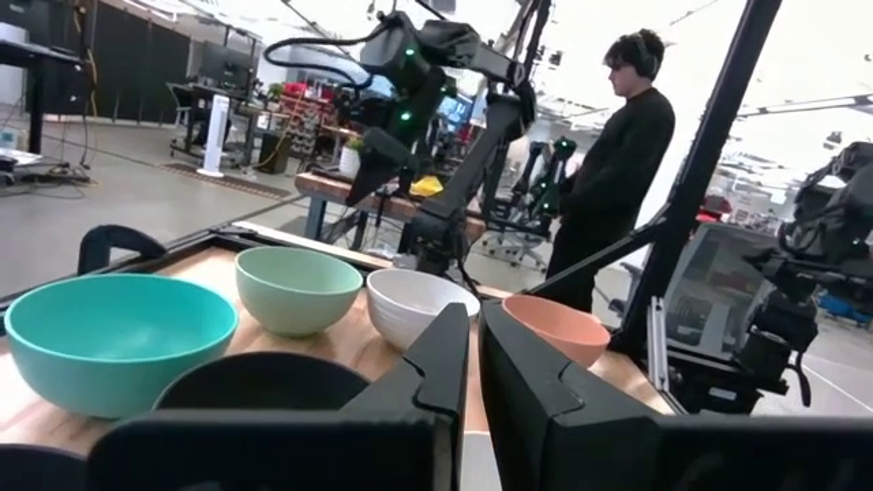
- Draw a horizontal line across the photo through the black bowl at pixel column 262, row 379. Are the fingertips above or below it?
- Above.
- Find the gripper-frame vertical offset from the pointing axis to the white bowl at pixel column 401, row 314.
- Down: 190 millimeters.
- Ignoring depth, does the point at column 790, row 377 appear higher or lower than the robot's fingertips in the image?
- Lower.
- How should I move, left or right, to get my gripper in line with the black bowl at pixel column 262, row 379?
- Left.
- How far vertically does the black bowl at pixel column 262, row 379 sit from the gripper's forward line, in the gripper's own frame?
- Down: 154 millimeters.
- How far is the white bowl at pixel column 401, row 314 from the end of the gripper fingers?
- 409 millimeters.
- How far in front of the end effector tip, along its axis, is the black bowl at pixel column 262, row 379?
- 186 millimeters.
